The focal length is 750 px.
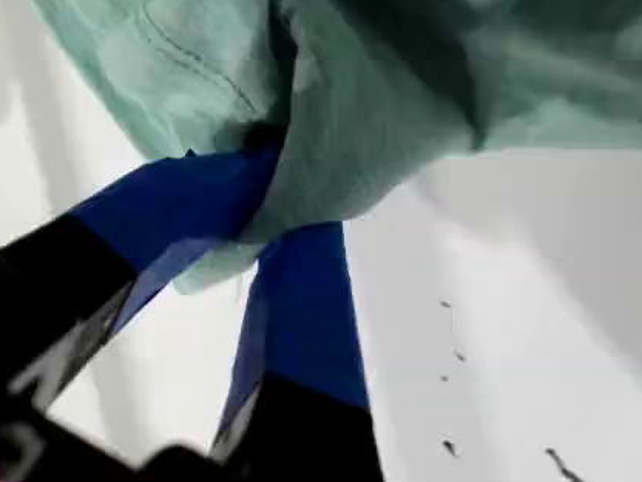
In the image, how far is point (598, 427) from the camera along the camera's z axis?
7.12 inches

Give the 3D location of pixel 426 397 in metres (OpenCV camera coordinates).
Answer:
(0.029, 0.043, 0.213)

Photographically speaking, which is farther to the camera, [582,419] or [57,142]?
[57,142]

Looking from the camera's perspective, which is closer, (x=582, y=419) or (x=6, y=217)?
(x=582, y=419)

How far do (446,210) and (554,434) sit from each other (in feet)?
0.198

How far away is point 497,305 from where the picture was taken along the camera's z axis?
0.606ft

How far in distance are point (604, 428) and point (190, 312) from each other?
0.484ft

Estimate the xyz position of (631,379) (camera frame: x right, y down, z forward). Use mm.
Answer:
(66, 30, 170)

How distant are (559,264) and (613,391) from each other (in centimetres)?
3.1

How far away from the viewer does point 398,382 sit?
0.218 meters

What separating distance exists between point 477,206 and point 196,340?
5.50 inches

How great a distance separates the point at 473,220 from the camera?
17.9 centimetres

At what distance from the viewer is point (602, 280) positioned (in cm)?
16.4

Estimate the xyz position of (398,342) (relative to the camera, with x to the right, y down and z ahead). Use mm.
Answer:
(21, 28, 211)

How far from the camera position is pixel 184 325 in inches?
11.10

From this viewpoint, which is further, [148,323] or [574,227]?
[148,323]

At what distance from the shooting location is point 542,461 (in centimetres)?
19.6

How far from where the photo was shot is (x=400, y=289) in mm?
203

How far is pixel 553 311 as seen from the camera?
0.175m
